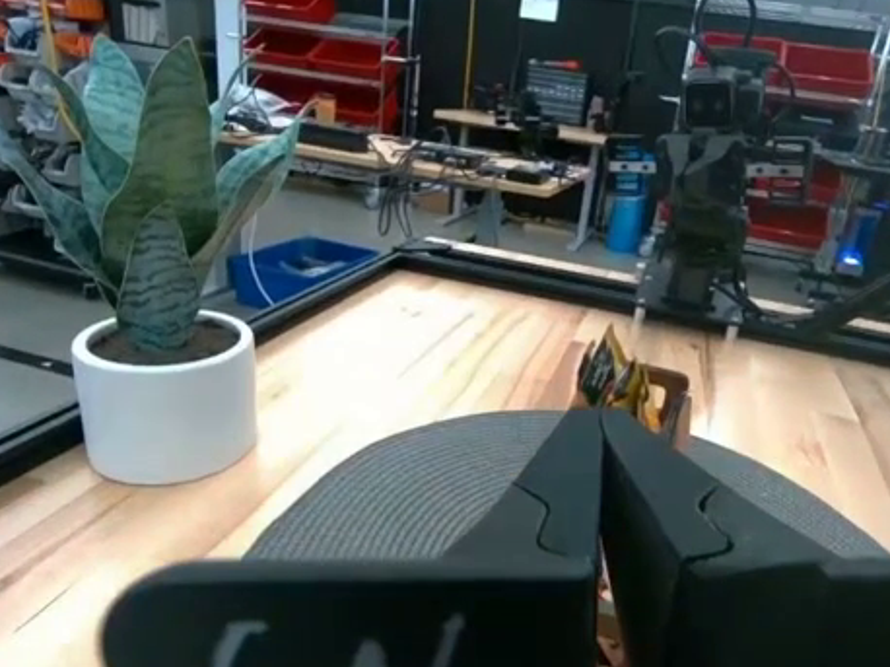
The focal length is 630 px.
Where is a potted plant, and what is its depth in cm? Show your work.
Location: (168, 354)
Opposite edges: (93, 46), (257, 433)
Span in the image = √((257 - 93)² + (433 - 46)²) = 420 px
Physical span ≈ 25.4 cm
Depth = focal length × physical span / span in the image = 630 × 25.4 / 420 = 38.1 cm
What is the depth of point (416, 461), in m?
0.41
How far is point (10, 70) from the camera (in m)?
2.41
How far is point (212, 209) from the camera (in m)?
0.34
